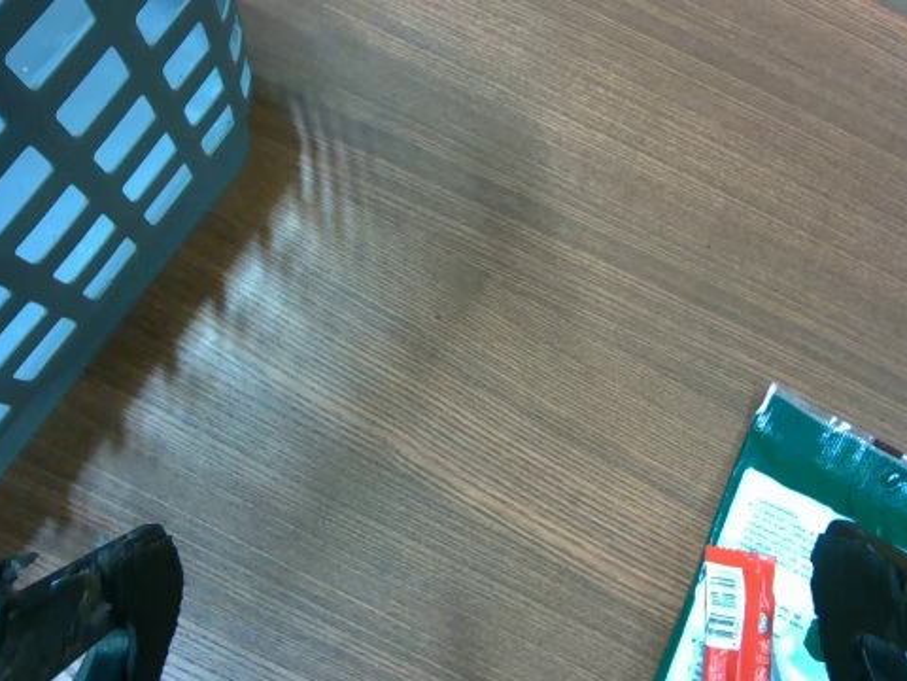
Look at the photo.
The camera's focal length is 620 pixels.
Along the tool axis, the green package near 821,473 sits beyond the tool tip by 0.165 m.
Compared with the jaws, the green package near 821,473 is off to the right.
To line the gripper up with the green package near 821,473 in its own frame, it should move 0.155 m to the right and 0.113 m down.
